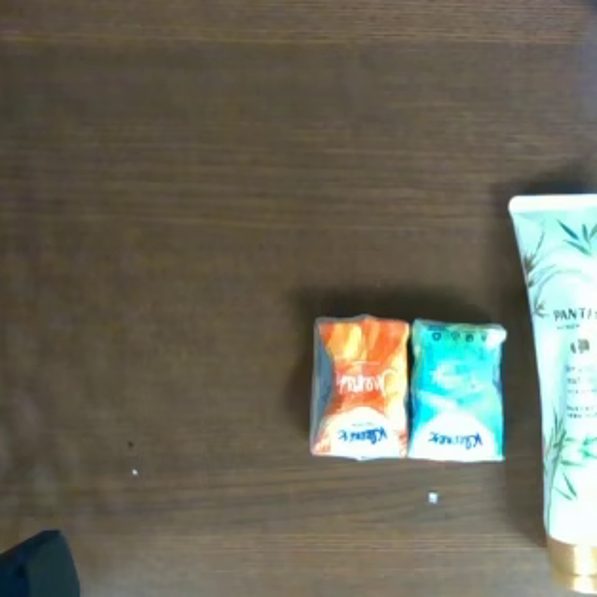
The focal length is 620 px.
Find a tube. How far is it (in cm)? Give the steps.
Pixel: (580, 231)
Edges: (584, 194), (584, 592)
Apparent span = 592 - 194 = 398 px
Actual span: about 20.9 cm
Depth = focal length * actual span / apparent span = 620 * 20.9 / 398 = 32.6 cm
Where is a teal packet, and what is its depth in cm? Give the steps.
Pixel: (457, 348)
Edges: (456, 461), (458, 324)
Apparent span = sqrt((458 - 456)^2 + (461 - 324)^2) = 137 px
Actual span: about 7.3 cm
Depth = focal length * actual span / apparent span = 620 * 7.3 / 137 = 33.0 cm
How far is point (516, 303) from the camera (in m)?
0.358
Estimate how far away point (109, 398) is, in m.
0.352
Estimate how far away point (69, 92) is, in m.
0.344
